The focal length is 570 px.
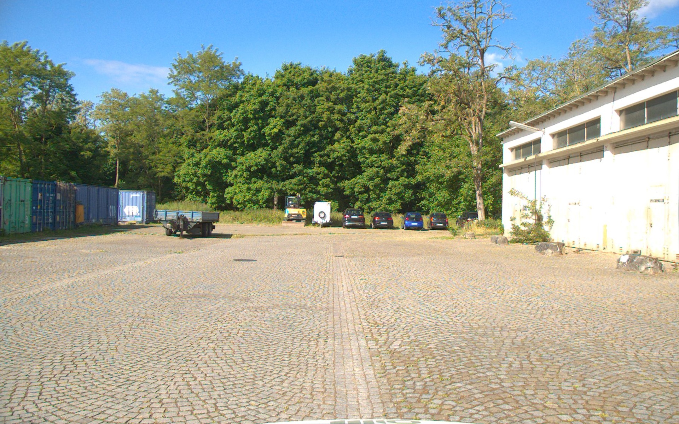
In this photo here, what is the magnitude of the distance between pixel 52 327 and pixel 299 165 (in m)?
56.3

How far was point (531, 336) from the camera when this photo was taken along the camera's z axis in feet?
22.9

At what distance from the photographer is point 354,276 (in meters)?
14.1

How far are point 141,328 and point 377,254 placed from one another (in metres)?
15.1

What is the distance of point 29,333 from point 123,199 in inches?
1644

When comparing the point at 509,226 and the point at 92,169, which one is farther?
the point at 92,169

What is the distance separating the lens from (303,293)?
36.4 feet

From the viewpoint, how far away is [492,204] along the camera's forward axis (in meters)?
57.9

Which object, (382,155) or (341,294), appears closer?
(341,294)

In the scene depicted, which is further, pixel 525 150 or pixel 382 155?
pixel 382 155

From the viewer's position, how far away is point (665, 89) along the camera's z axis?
16.9m

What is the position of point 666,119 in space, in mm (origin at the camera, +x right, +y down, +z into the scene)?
(9139, -2415, 16237)

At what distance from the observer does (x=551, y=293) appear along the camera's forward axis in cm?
1053

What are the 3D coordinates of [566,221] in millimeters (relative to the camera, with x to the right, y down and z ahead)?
(9353, 502, 24105)

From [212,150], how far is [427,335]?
59.6m

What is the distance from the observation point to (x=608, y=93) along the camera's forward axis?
20235 mm

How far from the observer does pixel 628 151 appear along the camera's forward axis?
63.1 feet

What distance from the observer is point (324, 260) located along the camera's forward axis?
1903cm

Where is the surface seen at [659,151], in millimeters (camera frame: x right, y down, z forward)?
(9582, -1660, 17418)

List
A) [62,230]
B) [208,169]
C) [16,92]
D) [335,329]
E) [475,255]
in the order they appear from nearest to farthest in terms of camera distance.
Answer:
[335,329], [475,255], [62,230], [16,92], [208,169]

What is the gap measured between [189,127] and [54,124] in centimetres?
1452

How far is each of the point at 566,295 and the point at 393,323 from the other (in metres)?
4.27

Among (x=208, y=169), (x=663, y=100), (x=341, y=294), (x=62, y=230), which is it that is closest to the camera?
(x=341, y=294)
